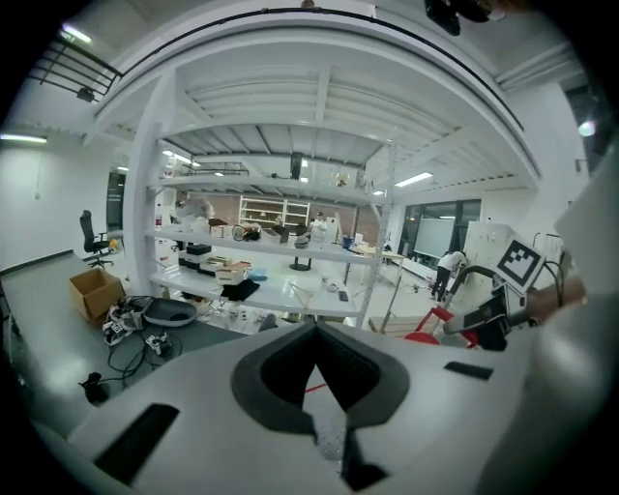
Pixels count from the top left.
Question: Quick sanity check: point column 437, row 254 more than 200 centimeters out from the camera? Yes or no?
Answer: Yes.

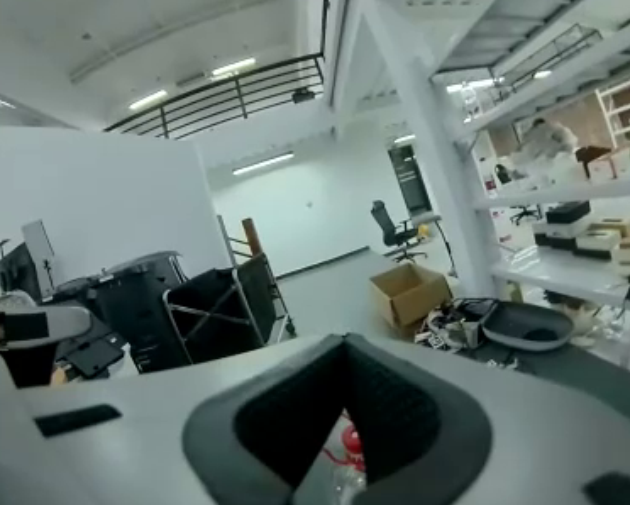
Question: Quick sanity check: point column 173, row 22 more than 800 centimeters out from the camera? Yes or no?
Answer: No.

